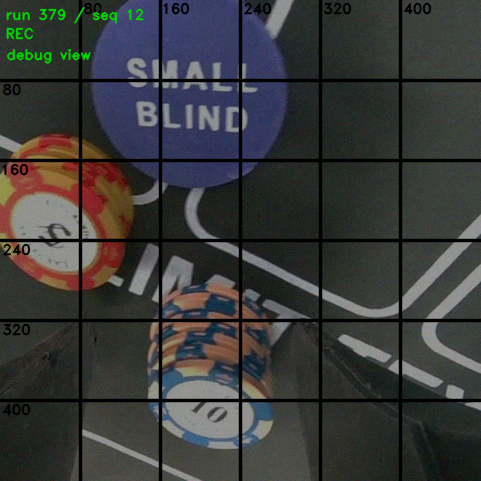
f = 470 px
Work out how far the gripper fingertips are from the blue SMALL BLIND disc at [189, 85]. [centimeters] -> The gap is 7.4 cm.
